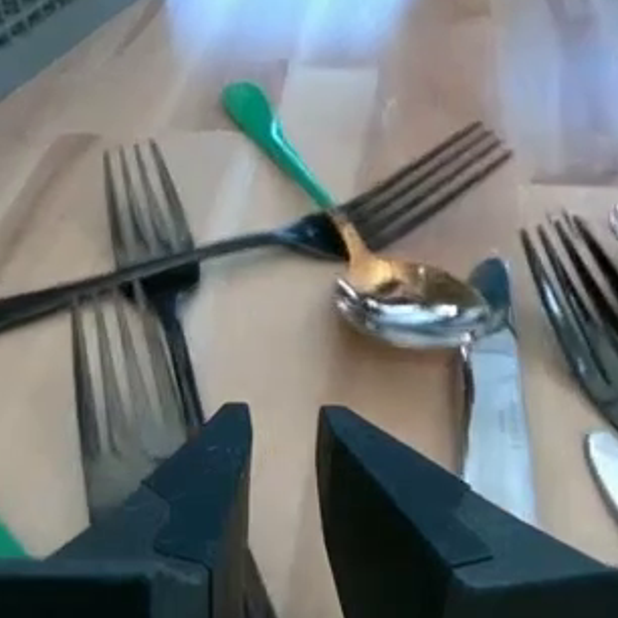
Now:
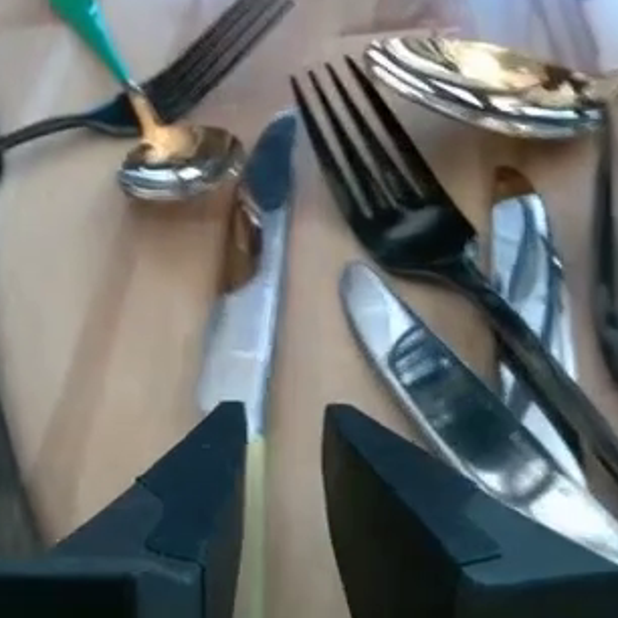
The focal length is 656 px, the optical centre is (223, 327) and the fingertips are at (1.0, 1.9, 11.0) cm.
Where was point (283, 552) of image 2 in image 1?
out of view
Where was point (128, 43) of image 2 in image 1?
[315, 162]
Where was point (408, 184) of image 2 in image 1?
out of view
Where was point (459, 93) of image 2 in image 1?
out of view
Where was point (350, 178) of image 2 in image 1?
[585, 340]
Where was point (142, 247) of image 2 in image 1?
[362, 383]
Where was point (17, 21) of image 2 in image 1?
[189, 123]
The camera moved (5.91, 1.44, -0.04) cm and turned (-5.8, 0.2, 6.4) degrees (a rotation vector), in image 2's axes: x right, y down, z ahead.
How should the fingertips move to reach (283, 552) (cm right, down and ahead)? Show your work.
Match in image 1: out of view, so can't triangulate
Depth by eye ≈ 12.2 cm
Right of the camera = (x − centre x) × depth / focal length = (283 − 223) × 12.2 / 656 = 1.1 cm
Down from the camera = (y − centre y) × depth / focal length = (552 − 327) × 12.2 / 656 = 4.2 cm
From the fingertips = (right, down, depth) − fingertips = (1.1, 4.2, 12.2) − (1.0, 1.9, 11.0) = (0.1, 2.3, 1.2) cm
Would the fingertips close on that exact spot? no
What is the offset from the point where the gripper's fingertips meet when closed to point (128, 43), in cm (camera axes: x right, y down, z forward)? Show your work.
Match in image 1: (315, 162)
Lens distortion: small
With the camera's turn undone = (315, 162) rotated by (5.8, -0.2, -6.4) degrees = (292, 80)
Parallax in x = 292 − 128 = 164 px
Pixels from centre = 292 − 223 = 69 px
Depth = (focal length × move right − pixels from centre × move ahead) / parallax = (656 × 5.91 − 69 × (-0.04)) / 164 = (3876.96 − (-2.76)) / 164 = 3879.72 / 164 = 23.7 cm
Right of the camera = (x − centre x) × depth / focal length = (128 − 223) × 23.7 / 656 = -3.4 cm
Down from the camera = (y − centre y) × depth / focal length = (43 − 327) × 23.7 / 656 = -10.3 cm
From the fingertips = (right, down, depth) − fingertips = (-3.4, -10.3, 23.7) − (1.0, 1.9, 11.0) = (-4.4, -12.2, 12.7) cm
Would the fingertips close on that exact spot? no
